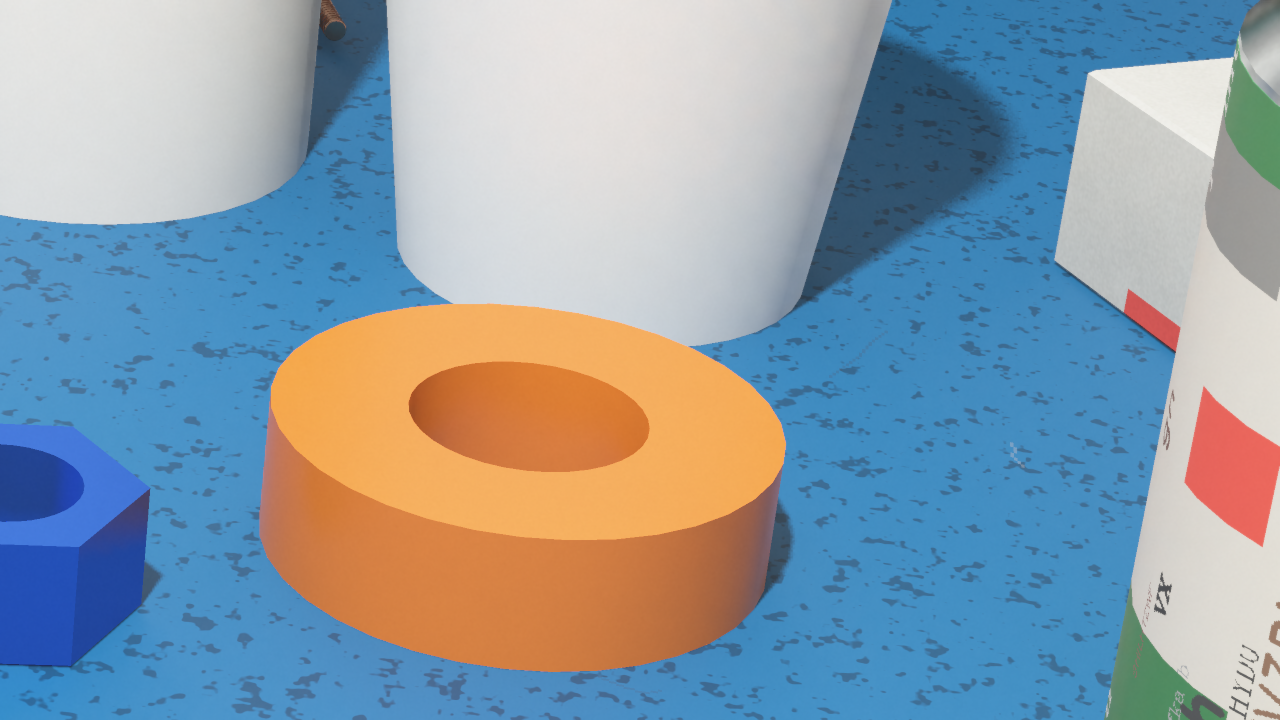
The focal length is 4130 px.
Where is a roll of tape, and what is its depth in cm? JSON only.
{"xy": [516, 535], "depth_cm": 51.4}
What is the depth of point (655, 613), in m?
0.524
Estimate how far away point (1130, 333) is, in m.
0.638
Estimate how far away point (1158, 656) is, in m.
0.433
